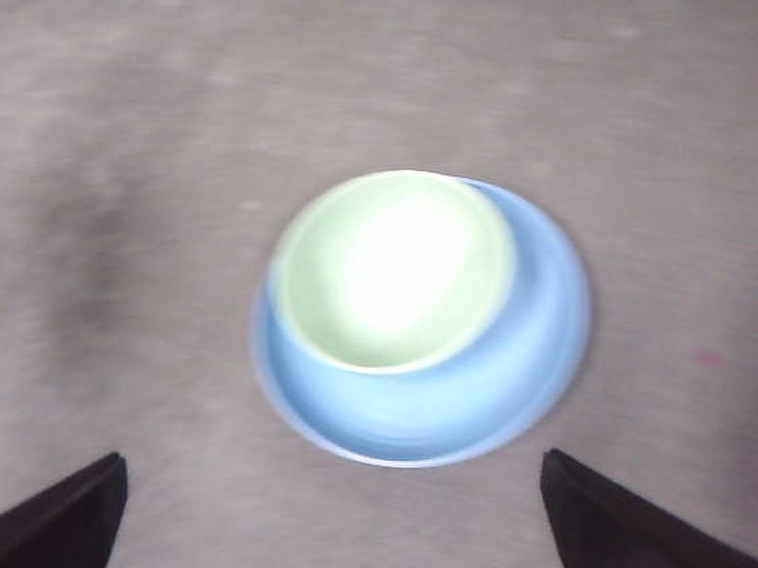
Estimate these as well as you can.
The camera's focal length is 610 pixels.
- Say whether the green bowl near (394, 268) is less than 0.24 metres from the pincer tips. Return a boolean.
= False
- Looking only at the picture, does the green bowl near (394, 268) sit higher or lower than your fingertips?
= Higher
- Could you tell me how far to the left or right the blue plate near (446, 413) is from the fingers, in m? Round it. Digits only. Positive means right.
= 0.07
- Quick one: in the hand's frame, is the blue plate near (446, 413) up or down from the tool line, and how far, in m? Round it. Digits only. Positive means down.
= 0.11
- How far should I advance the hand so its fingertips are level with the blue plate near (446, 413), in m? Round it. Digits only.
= 0.22
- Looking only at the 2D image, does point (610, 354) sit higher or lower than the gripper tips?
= Higher
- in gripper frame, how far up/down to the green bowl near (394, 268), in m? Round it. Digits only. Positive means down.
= 0.04
